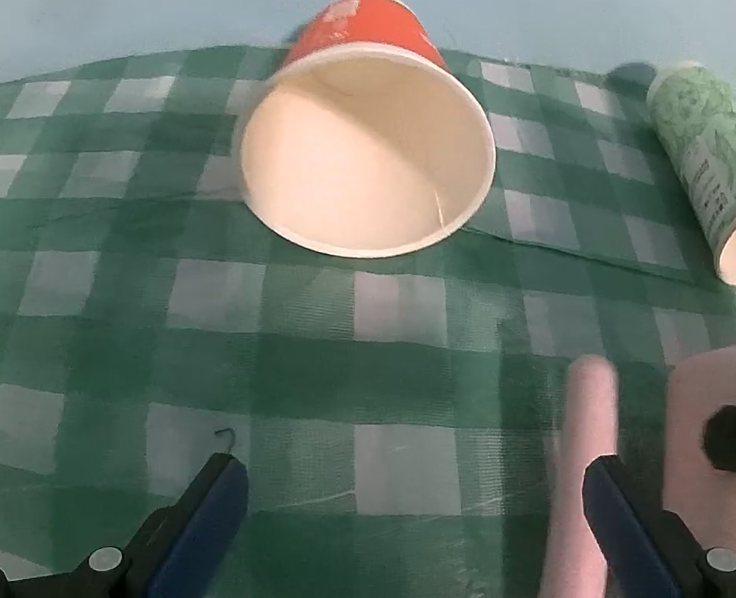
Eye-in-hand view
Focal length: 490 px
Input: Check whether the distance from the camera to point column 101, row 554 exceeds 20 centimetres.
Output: no
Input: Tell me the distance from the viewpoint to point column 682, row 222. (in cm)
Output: The camera is 23.6 centimetres from point column 682, row 222.
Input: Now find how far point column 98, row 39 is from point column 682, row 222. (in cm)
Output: Somewhere around 36.3 centimetres.
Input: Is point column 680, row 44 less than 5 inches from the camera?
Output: no
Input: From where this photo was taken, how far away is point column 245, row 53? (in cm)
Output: 25.1 centimetres, roughly.
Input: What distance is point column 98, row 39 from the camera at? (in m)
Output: Around 0.231 metres.
